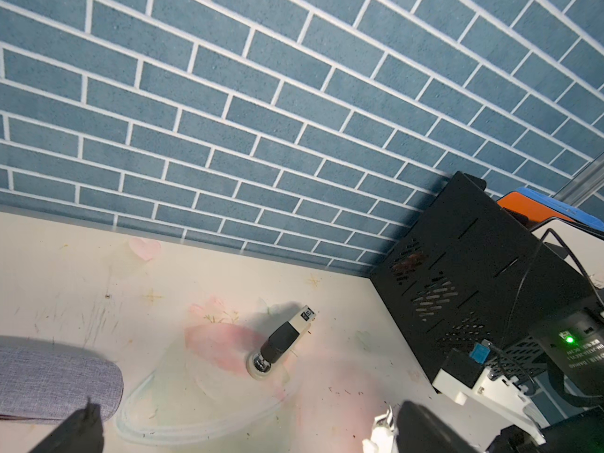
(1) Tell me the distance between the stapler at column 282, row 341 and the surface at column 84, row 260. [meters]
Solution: 0.303
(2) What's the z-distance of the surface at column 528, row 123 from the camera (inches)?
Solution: 24.5
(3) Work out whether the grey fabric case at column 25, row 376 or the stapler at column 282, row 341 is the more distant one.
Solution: stapler
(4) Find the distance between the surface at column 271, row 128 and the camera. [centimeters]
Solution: 48.0
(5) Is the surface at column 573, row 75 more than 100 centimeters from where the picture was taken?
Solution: No
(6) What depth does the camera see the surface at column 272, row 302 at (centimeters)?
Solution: 54.7
